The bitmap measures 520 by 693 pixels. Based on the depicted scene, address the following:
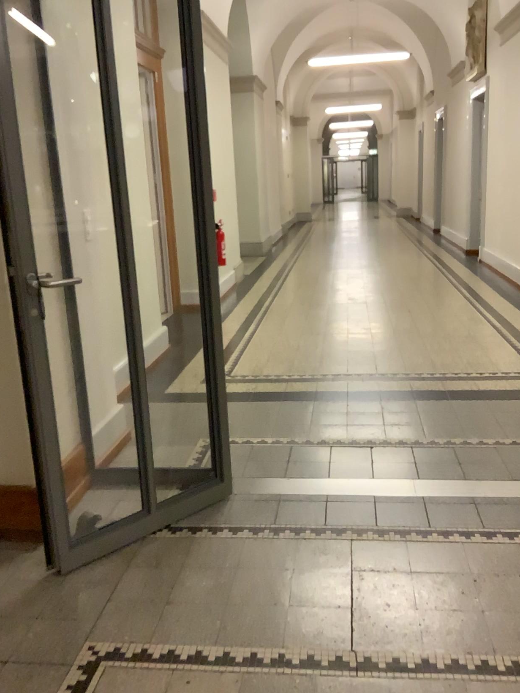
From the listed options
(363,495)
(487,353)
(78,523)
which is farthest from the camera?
(487,353)

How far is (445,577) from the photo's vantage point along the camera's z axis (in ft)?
7.50

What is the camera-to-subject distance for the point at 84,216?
3172 millimetres

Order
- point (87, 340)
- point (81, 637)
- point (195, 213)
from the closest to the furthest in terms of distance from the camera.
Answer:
point (81, 637) < point (195, 213) < point (87, 340)

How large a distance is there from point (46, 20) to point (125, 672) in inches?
106

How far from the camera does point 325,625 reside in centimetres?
208

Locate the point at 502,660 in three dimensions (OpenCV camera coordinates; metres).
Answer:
(0.67, 0.87, 1.89)

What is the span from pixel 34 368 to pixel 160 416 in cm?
174

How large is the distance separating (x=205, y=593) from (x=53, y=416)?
77 cm

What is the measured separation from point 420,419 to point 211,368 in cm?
145

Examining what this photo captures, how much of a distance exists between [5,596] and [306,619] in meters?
1.01

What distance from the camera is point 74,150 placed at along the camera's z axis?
3.09 m

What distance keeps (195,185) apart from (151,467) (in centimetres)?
127

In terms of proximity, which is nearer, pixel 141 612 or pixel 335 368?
pixel 141 612

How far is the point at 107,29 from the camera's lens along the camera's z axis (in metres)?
2.61

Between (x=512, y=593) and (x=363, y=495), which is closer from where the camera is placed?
(x=512, y=593)

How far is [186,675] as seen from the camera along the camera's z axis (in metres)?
1.91

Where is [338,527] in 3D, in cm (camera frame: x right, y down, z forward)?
(30, 70, 264)

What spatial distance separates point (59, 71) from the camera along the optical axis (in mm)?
3059

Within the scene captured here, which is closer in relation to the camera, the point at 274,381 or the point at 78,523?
the point at 78,523

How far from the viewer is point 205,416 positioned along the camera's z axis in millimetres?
3753

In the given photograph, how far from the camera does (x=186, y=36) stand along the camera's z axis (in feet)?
8.29

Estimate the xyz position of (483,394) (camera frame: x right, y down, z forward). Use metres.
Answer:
(1.36, 0.29, 4.10)
